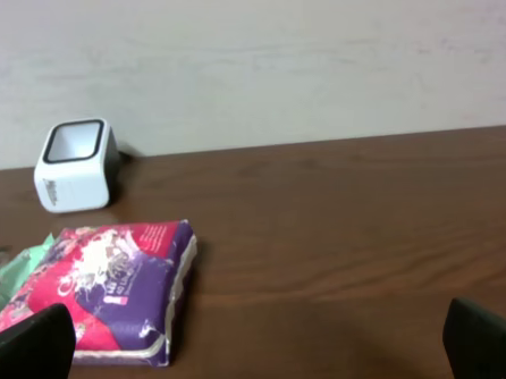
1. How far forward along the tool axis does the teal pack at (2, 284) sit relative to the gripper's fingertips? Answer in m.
0.165 meters
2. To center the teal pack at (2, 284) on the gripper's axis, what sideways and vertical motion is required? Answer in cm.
left by 20.1 centimeters, down by 10.9 centimeters
